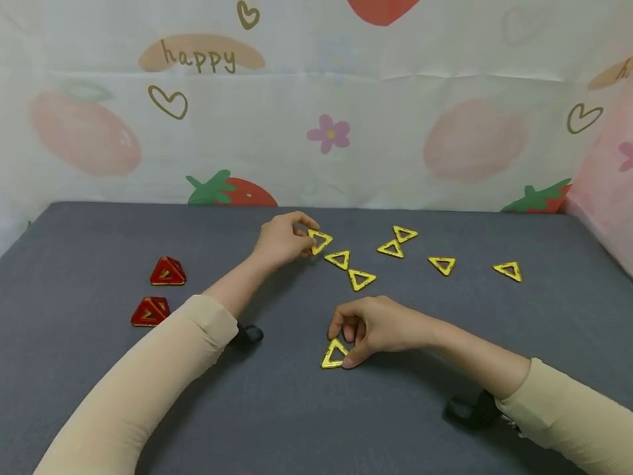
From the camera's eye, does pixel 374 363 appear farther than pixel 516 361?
Yes

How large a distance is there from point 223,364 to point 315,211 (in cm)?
34.6

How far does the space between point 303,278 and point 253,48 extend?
1.161 ft

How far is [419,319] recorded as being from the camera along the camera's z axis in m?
0.369

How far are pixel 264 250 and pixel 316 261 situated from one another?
151mm

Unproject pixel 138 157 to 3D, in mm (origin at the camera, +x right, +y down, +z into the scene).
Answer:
(-298, -149, 569)

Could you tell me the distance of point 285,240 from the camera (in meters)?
0.442

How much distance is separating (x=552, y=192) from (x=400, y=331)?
0.477 metres

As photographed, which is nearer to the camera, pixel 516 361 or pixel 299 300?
pixel 516 361

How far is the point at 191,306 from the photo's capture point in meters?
0.345

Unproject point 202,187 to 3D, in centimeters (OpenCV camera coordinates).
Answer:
(-20.6, -10.0, 61.6)

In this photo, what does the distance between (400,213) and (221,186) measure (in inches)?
13.36

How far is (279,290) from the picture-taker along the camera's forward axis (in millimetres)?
500

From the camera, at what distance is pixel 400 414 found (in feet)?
1.252

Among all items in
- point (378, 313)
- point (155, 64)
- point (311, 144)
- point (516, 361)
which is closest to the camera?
point (516, 361)

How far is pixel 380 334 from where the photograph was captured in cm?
38.2

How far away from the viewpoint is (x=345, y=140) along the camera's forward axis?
1.804 feet

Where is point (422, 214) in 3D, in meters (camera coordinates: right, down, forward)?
(0.205, -0.049, 0.650)

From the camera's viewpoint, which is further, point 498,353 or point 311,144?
point 311,144

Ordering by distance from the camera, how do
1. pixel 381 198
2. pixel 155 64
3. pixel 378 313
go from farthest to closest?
pixel 381 198 > pixel 155 64 > pixel 378 313

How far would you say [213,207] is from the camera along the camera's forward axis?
659mm

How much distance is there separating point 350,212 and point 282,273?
0.205 metres

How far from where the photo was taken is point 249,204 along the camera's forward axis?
0.647m
